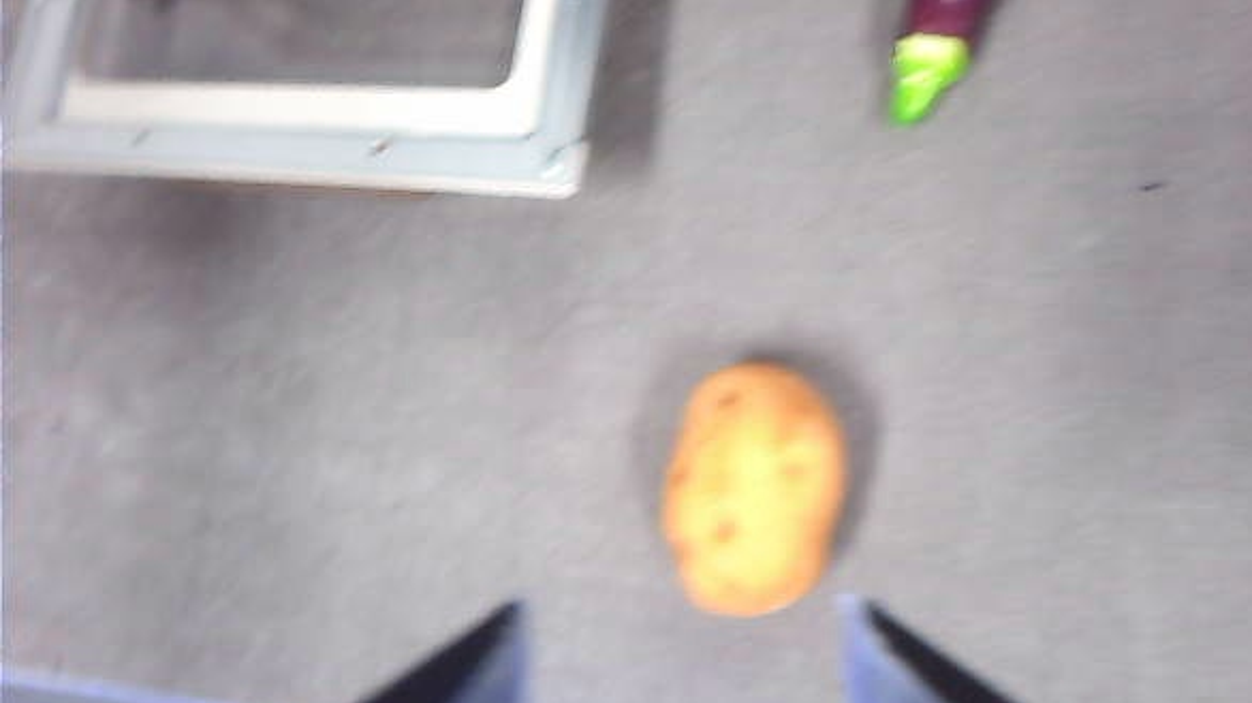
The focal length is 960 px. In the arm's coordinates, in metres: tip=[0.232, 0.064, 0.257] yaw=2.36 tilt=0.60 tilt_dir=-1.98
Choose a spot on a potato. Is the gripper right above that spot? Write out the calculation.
Potato: at (753, 490)
Going straight down, the gripper lands at: (851, 618)
Gap right in the image ≈ -0.029 m
Gap up in the image ≈ 0.043 m
Image right, in the arm's axes = (cos(yaw), sin(yaw)) = (cos(2.36), sin(2.36)) = (-0.710, 0.704)
Image up, in the arm's axes = (-sin(yaw), cos(yaw)) = (-0.704, -0.710)
Move = gap right × image right + gap up × image up = -0.029 × (-0.710, 0.704) + 0.043 × (-0.704, -0.710) = (-0.010, -0.051) m
Goal = tip + move = (0.232, 0.064) + (-0.010, -0.051) = (0.222, 0.013) m
Distance to move = √((-0.010)² + (-0.051)²) = 0.052 m
Lined up (within 0.02 m)? 0.052 ≥ 0.02, so no
